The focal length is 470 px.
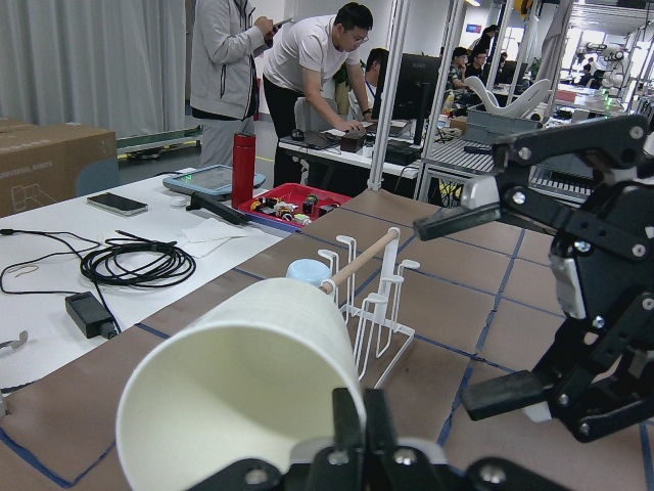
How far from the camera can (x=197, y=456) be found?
0.18 meters

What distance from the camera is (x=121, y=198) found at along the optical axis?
1.38 m

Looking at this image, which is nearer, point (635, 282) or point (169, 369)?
point (169, 369)

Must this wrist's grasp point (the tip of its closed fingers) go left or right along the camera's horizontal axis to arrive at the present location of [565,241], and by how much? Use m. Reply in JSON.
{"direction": "right", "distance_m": 0.097}

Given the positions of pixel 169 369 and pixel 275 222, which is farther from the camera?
pixel 275 222

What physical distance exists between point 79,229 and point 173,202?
0.30m

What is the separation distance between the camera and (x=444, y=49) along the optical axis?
1.89m

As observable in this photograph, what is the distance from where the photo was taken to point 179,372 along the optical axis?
0.18 meters

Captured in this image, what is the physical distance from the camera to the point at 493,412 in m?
0.23

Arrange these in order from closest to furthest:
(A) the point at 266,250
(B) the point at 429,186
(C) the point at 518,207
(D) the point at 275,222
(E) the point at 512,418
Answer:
(C) the point at 518,207
(E) the point at 512,418
(A) the point at 266,250
(D) the point at 275,222
(B) the point at 429,186

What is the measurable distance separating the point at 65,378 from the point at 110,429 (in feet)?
0.38

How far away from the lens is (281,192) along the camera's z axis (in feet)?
5.01

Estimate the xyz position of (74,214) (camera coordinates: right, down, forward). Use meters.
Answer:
(-0.681, -0.089, 1.263)

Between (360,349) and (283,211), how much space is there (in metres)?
0.70

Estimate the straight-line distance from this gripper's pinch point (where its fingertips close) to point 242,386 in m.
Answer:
0.07

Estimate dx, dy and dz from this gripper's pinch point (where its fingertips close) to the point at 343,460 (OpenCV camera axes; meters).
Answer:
(-0.009, -0.007, -0.049)

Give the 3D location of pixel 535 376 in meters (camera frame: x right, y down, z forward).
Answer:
(0.106, 0.066, 0.242)

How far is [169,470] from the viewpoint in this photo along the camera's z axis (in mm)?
171

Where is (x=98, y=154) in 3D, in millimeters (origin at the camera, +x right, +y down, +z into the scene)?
(-1497, -600, 3072)

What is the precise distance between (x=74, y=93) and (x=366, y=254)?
3.87 m

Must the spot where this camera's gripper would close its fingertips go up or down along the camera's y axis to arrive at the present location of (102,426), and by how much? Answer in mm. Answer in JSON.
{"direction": "down", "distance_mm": 151}

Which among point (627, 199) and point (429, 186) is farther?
point (429, 186)

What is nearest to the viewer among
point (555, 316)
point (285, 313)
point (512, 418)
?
point (285, 313)

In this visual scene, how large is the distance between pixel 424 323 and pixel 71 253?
2.615ft

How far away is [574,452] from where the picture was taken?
1.978 feet

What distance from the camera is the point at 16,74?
3.29 meters

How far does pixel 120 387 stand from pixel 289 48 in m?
2.34
